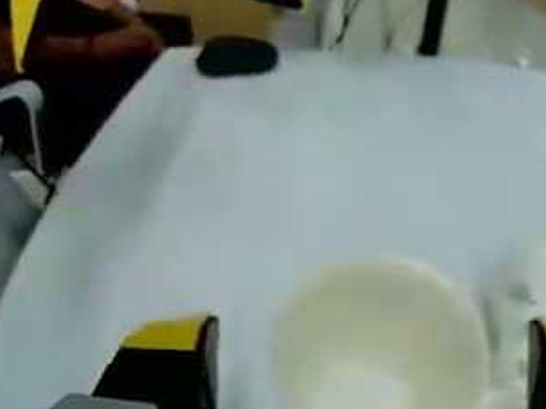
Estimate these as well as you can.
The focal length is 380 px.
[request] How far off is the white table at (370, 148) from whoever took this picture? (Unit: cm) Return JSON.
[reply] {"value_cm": 31.7}
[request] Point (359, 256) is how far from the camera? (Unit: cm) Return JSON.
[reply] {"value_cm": 23.8}
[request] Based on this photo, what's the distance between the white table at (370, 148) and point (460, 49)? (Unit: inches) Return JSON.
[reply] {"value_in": 105.3}
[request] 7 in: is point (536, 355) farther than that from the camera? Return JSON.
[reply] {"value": false}
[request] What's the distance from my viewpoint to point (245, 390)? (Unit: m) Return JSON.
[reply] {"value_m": 0.181}
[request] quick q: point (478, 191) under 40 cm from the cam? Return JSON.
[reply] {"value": true}
